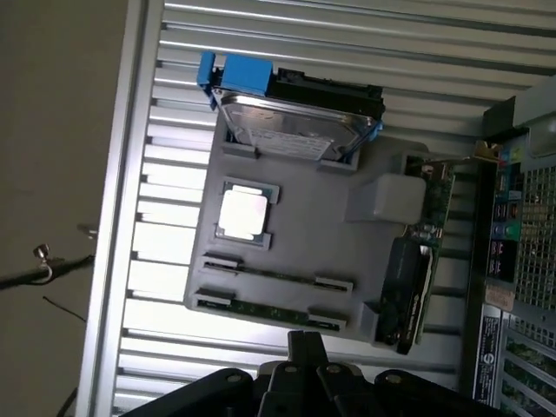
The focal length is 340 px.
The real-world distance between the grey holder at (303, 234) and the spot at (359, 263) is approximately 0.06 meters.
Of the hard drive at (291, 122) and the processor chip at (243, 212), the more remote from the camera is the processor chip.
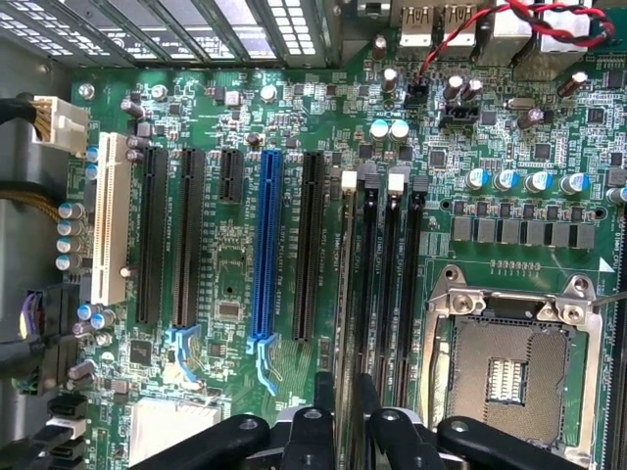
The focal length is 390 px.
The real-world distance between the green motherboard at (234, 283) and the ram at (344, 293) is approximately 0.06 meters.
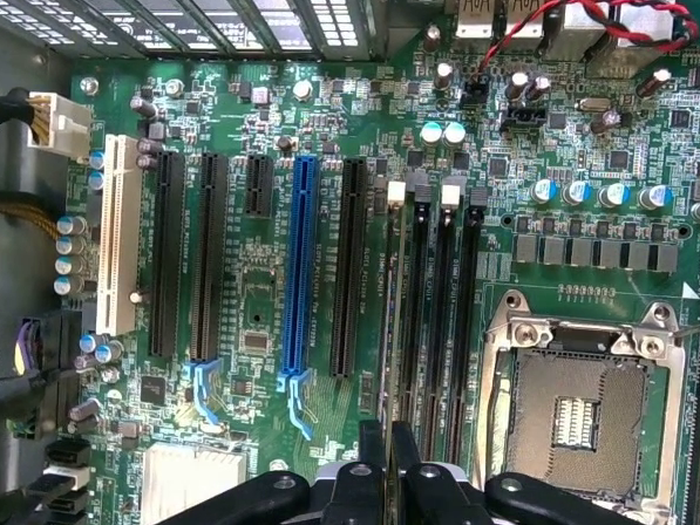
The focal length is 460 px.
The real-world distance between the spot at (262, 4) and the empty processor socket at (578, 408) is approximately 0.19 meters.
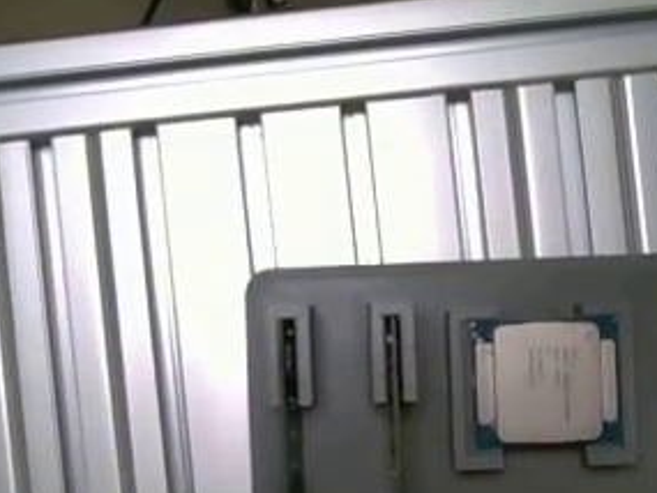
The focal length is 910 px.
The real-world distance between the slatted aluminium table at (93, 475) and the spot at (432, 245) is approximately 0.15 meters.
